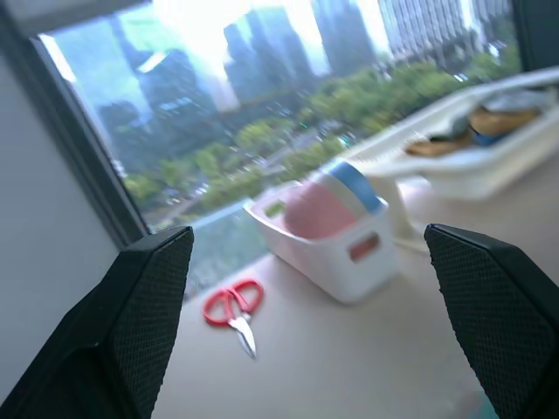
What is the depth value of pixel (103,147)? Close to 72.1 cm.
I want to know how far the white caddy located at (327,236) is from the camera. About 36.1 cm from the camera.
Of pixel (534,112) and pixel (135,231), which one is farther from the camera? The more distant is pixel (135,231).
